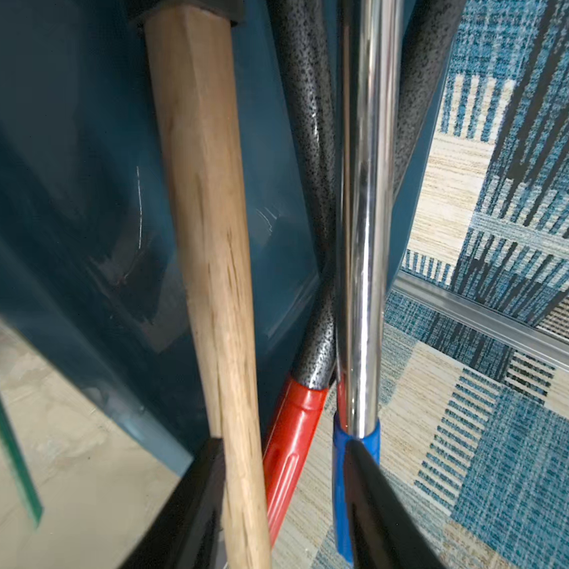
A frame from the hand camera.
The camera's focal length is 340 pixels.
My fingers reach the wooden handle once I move 0.027 m to the left, 0.099 m up and 0.043 m forward.
